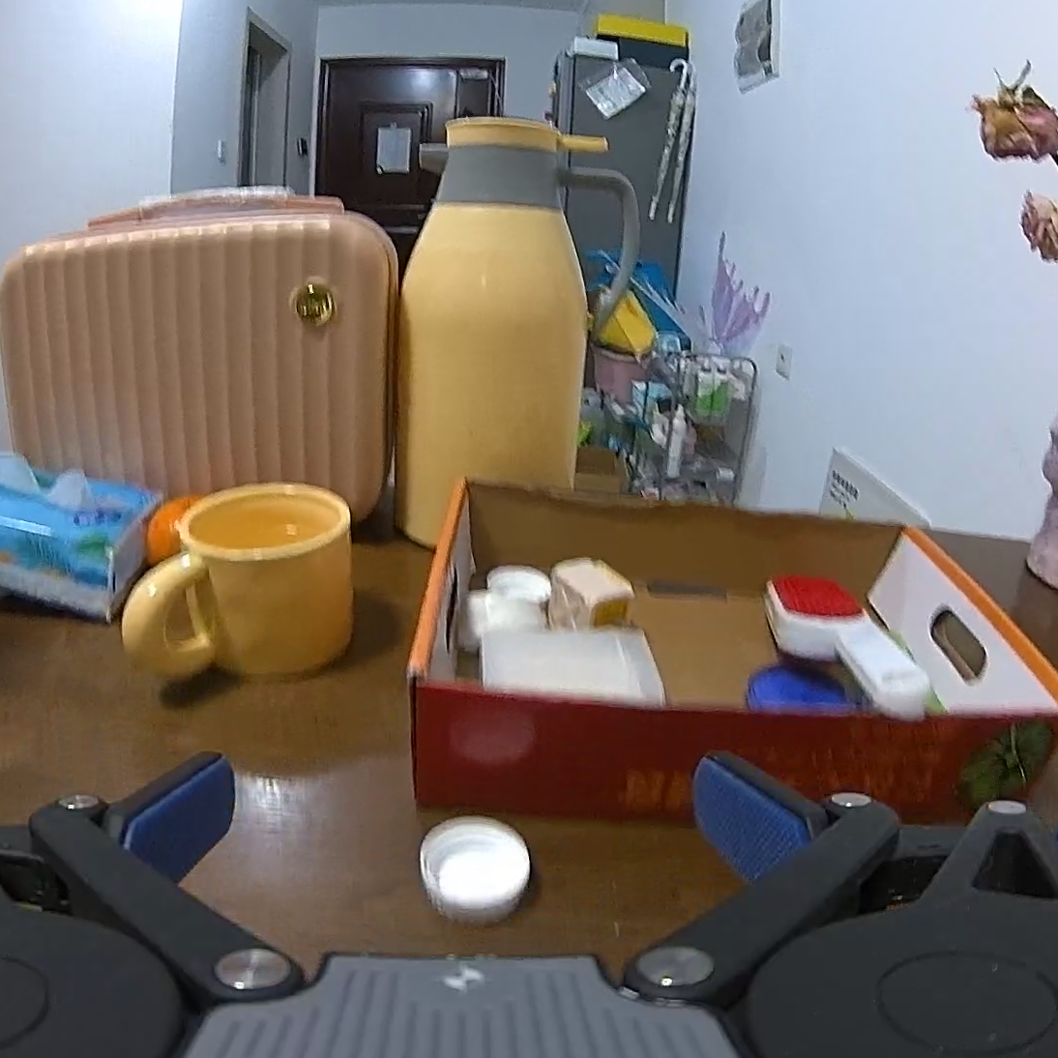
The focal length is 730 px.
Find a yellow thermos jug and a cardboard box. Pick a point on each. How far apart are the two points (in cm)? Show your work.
Yellow thermos jug: at (493, 299), depth ≈ 45.0 cm
Cardboard box: at (697, 566), depth ≈ 47.5 cm
Offset across the image ≈ 22.3 cm
Depth offset = 47.5 - 45.0 = 2.5 cm
Distance = √(offset across the image² + depth offset²) = √(22.3² + 2.5²) = 22.4 cm
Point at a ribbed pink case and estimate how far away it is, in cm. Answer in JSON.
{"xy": [160, 356], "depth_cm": 45.2}
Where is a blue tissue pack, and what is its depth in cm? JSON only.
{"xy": [63, 540], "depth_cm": 38.8}
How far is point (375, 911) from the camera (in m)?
0.25
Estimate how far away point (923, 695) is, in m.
0.25
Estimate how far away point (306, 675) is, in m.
0.38
